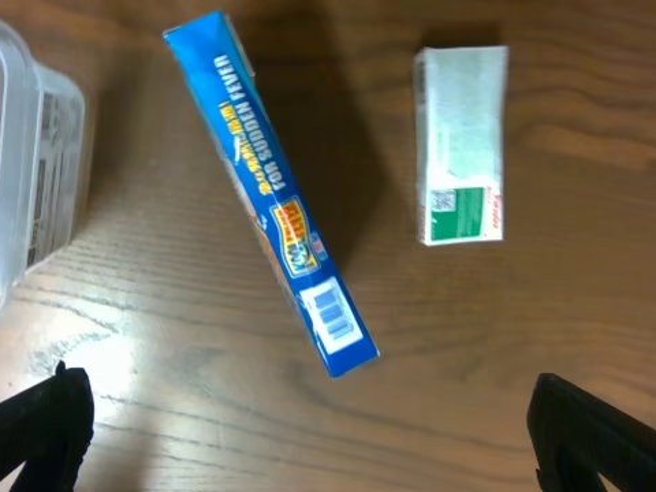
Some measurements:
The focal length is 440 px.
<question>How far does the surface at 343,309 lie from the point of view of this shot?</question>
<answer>Approximately 20.6 cm.</answer>
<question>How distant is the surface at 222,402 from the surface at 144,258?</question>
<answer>Best guess: 11.7 cm.</answer>
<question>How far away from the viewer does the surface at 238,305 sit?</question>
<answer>Around 30.5 cm.</answer>
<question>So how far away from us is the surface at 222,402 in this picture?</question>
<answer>Maybe 31.7 cm.</answer>
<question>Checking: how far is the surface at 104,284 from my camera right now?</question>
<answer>I'd estimate 28.8 cm.</answer>
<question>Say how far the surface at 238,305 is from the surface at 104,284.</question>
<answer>About 9.0 cm.</answer>
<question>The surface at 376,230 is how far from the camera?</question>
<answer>Approximately 30.9 cm.</answer>
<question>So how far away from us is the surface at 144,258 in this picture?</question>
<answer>Roughly 28.9 cm from the viewpoint.</answer>
